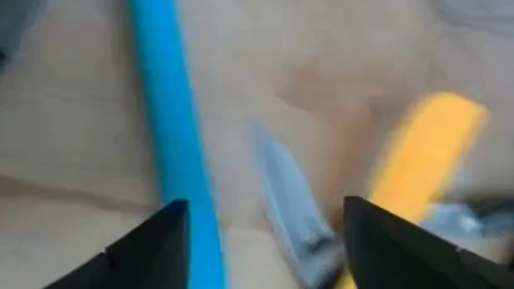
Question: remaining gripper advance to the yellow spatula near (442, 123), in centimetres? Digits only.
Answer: 5.1

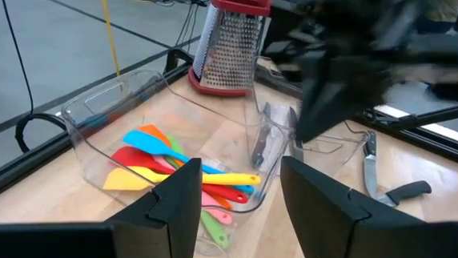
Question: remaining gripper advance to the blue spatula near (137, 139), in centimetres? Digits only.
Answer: 26.5

